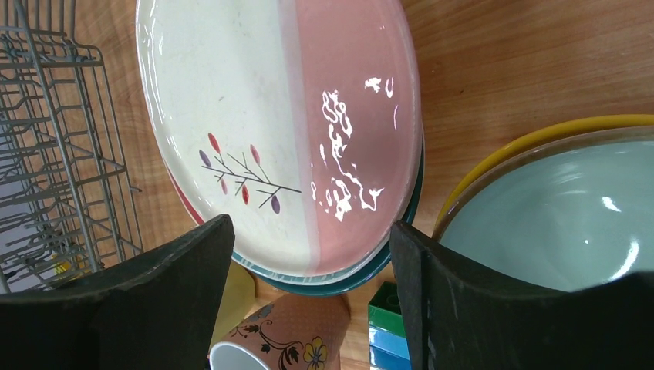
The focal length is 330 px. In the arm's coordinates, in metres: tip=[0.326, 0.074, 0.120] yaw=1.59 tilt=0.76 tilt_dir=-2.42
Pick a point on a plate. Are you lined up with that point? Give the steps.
Plate: at (284, 103)
Where the gripper would land if lowered straight down: (340, 203)
Offset right in the image: about -0.033 m
Offset up in the image: about 0.050 m
Image right, in the arm's axes = (cos(yaw), sin(yaw)) = (cos(1.59), sin(1.59)) = (-0.019, 1.000)
Image up, in the arm's axes = (-sin(yaw), cos(yaw)) = (-1.000, -0.019)
Move = offset right * image right + offset up * image up = -0.033 * (-0.019, 1.000) + 0.050 * (-1.000, -0.019) = (-0.049, -0.034) m
Target = tip + move = (0.326, 0.074) + (-0.049, -0.034) = (0.277, 0.040) m
Length of the move = sqrt((-0.049)^2 + (-0.034)^2) = 0.060 m
Lined up (within 0.02 m)? 0.060 >= 0.02, so no
